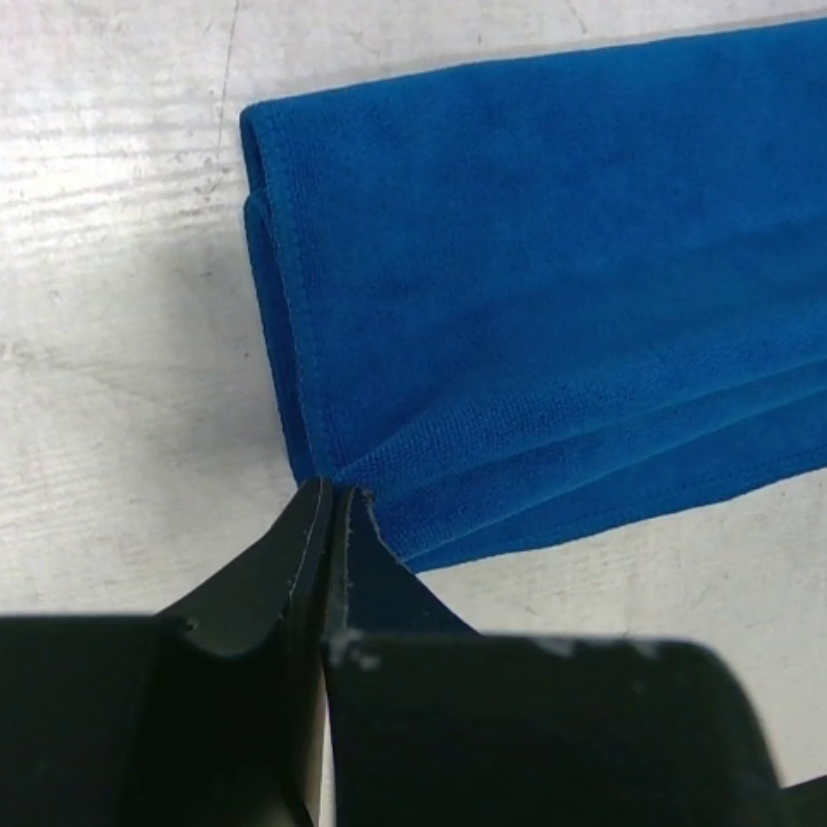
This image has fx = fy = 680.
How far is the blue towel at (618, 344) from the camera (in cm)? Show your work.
Physical size ~ 16.0 cm
Edge pixels: (566, 53), (649, 516)
Apparent size = sqrt((649 - 566)**2 + (516 - 53)**2) = 470 px
Depth = focal length * physical size / apparent size = 680 * 16.0 / 470 = 23.1 cm
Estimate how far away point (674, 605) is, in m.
0.271
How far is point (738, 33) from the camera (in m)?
0.208
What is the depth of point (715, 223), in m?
0.224
